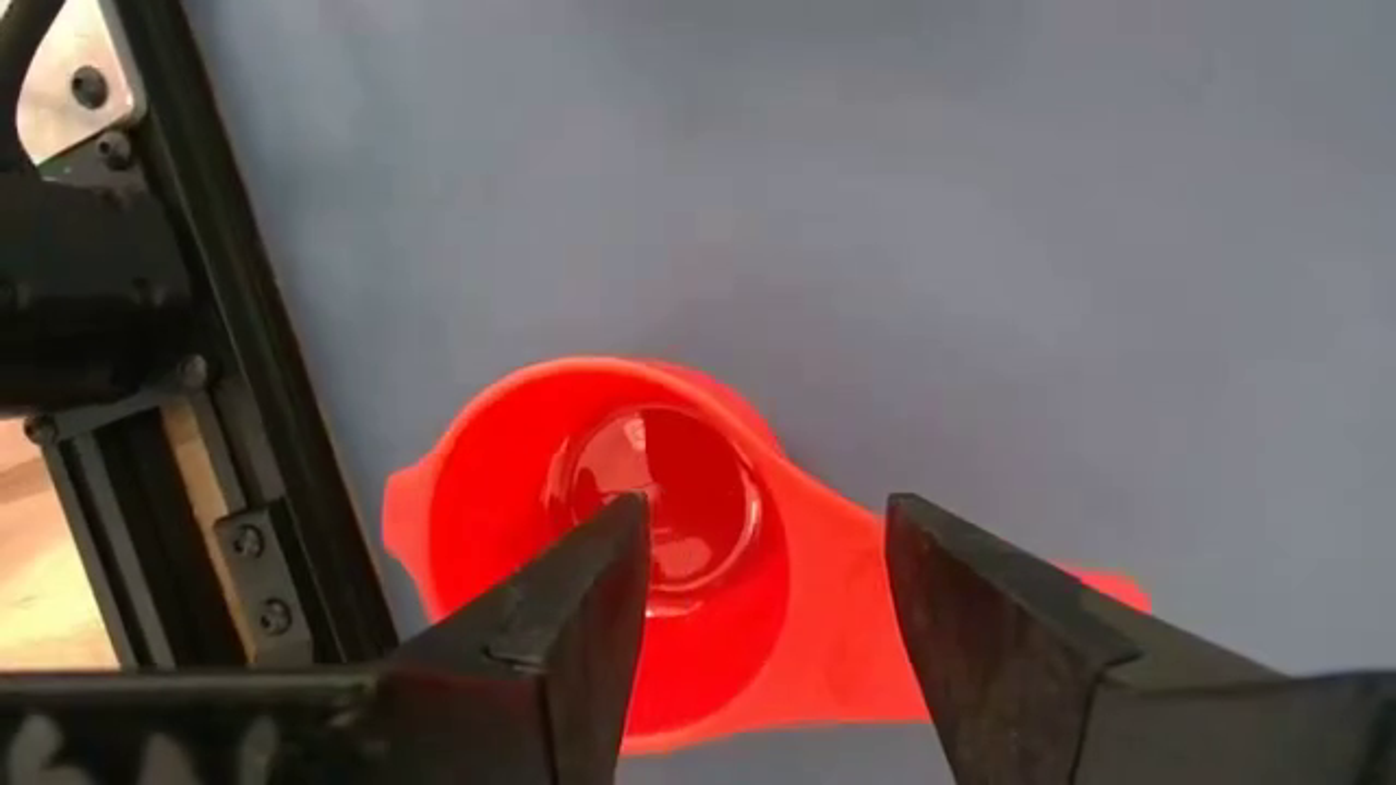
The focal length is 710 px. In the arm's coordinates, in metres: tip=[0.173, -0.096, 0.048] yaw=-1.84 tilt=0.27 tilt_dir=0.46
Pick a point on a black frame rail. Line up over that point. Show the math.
Black frame rail: at (197, 328)
Going straight down, the gripper lands at: (794, 442)
Offset right in the image ≈ -0.148 m
Offset up in the image ≈ 0.028 m
Image right, in the arm's axes = (cos(yaw), sin(yaw)) = (cos(-1.84), sin(-1.84)) = (-0.266, -0.964)
Image up, in the arm's axes = (-sin(yaw), cos(yaw)) = (0.964, -0.266)
Move = offset right × image right + offset up × image up = -0.148 × (-0.266, -0.964) + 0.028 × (0.964, -0.266) = (0.066, 0.135) m
New position = tip + move = (0.173, -0.096) + (0.066, 0.135) = (0.239, 0.039) m
Distance to move = √(0.066² + 0.135²) = 0.150 m
Lined up before moving (within 0.02 m)? 0.150 ≥ 0.02, so no
